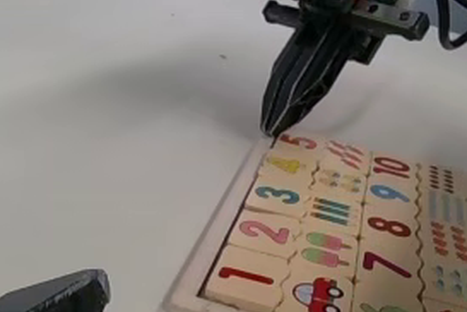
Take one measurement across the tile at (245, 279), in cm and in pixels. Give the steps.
Actual size ≈ 2.6 cm
Endpoints: (213, 270), (280, 289)
Size in pixels = √((280 − 213)² + (289 − 270)²) = 70 px
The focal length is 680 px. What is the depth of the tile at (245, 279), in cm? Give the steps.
Depth = focal length × actual size ÷ size in pixels = 680 × 2.6 ÷ 70 = 25.3 cm
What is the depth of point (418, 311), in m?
0.266
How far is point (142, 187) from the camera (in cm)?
30.2
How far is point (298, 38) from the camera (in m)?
0.391
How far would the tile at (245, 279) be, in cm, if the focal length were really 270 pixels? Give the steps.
Depth = focal length × actual size ÷ size in pixels = 270 × 2.6 ÷ 70 = 10.0 cm
